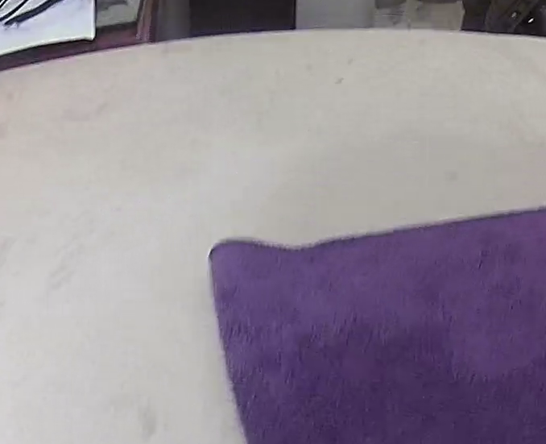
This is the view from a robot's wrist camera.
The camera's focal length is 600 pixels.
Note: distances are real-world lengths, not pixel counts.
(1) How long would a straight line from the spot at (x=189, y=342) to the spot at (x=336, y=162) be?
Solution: 15.3 centimeters
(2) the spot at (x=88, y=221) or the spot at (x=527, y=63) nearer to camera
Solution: the spot at (x=88, y=221)
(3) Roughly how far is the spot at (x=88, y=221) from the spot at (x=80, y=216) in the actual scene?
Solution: 0.8 centimeters
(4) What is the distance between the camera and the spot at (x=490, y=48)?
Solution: 51.0 centimeters
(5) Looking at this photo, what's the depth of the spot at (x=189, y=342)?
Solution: 25.1 centimeters
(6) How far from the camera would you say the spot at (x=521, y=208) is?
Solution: 32.0 centimeters
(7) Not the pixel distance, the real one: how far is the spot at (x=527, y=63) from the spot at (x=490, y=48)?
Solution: 3.8 centimeters
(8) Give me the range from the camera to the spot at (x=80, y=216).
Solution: 32.5 centimeters
